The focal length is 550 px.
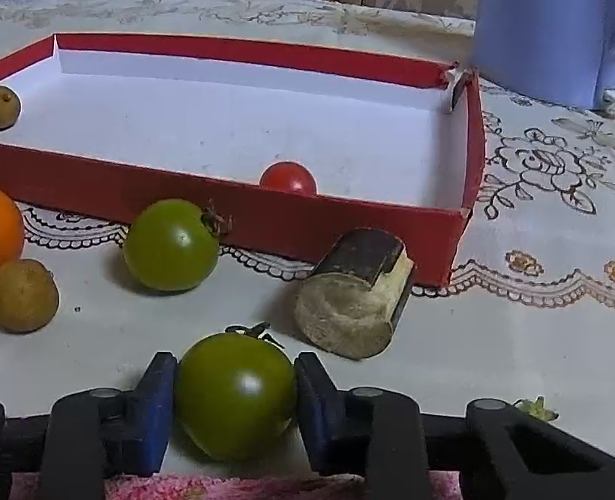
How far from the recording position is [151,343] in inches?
7.27

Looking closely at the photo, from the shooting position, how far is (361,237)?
0.632 feet

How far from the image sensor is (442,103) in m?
0.352

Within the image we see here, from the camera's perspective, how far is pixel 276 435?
0.140 m

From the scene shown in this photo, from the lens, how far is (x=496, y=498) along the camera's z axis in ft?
0.229

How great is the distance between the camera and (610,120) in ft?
1.330

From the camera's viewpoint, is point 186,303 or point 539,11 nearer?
point 186,303

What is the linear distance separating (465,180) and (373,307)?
0.101 meters

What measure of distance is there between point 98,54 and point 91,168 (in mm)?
213

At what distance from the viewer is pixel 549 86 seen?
0.413m

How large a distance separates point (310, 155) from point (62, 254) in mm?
141

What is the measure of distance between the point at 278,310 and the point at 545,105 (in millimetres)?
325

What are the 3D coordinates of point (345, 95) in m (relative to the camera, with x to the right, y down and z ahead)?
(0.026, -0.102, 0.364)

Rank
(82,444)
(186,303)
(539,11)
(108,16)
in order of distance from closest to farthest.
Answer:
(82,444), (186,303), (539,11), (108,16)

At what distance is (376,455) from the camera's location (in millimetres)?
77

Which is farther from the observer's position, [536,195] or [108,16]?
[108,16]

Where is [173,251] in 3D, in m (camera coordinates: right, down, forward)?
(-0.047, 0.000, 0.193)

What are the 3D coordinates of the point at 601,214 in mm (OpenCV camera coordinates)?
(161, -18, 276)

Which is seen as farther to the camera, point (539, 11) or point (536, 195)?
point (539, 11)

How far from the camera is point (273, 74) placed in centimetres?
36.9

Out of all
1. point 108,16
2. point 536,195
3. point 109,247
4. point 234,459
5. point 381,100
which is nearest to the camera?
point 234,459

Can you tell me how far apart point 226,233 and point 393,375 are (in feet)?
0.257
